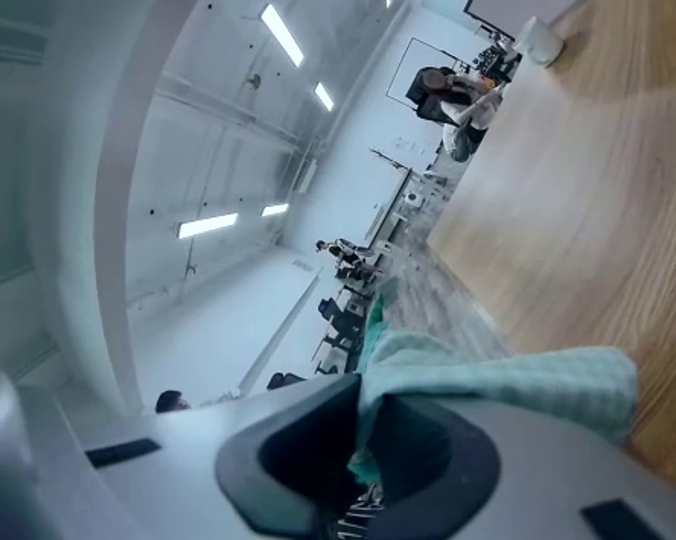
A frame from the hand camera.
farther one between the point at (232, 241) and the point at (258, 114): The point at (232, 241)
the point at (361, 61) distance from lens: 438 centimeters
the point at (329, 323) or the point at (320, 235) in front: The point at (329, 323)
